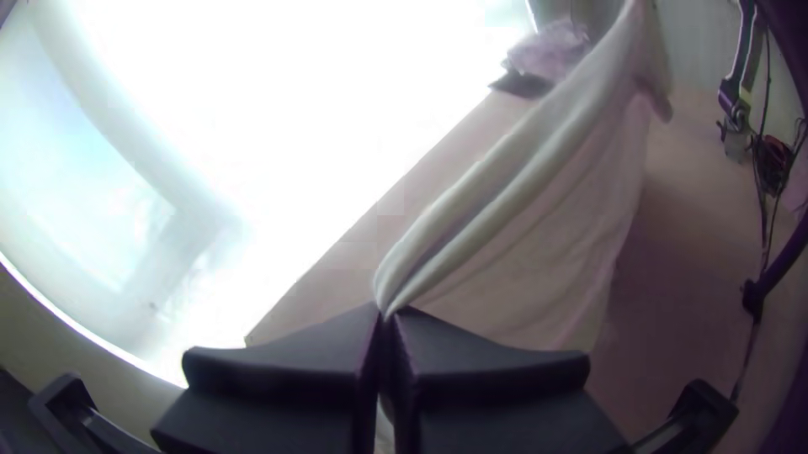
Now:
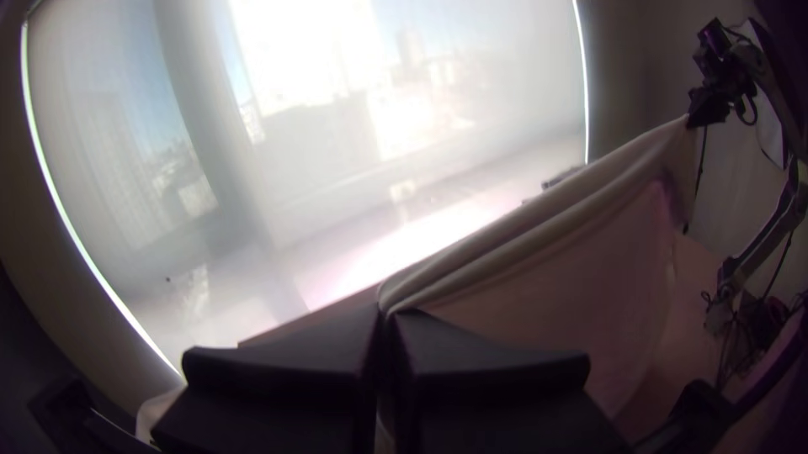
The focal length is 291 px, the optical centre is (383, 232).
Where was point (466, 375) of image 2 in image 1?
on the gripper
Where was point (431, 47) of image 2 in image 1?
out of view
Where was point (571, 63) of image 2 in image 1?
out of view
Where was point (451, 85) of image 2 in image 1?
out of view
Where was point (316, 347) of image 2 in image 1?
on the gripper
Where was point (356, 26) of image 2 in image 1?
out of view
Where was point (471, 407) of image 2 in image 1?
on the gripper
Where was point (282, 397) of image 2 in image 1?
on the gripper
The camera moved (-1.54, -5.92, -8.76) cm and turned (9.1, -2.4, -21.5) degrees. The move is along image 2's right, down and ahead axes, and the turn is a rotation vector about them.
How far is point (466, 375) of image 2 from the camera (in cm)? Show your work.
Same point in image 1: it moves with the camera, so can't triangulate
Depth ≈ 3.8 cm
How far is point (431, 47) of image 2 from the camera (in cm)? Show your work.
Same point in image 1: out of view, so can't triangulate
Depth ≈ 64.2 cm
